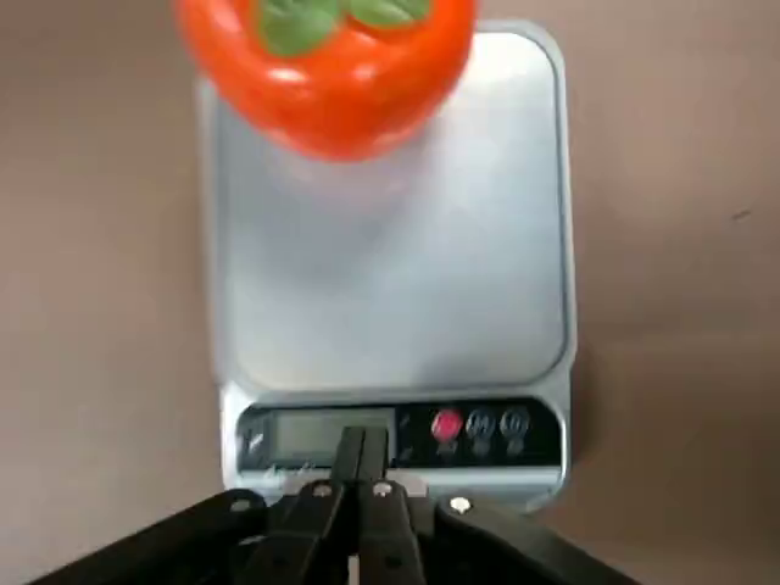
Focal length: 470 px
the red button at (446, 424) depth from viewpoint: 21cm.
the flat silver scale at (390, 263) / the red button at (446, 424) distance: 8cm.
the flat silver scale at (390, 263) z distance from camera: 19cm.
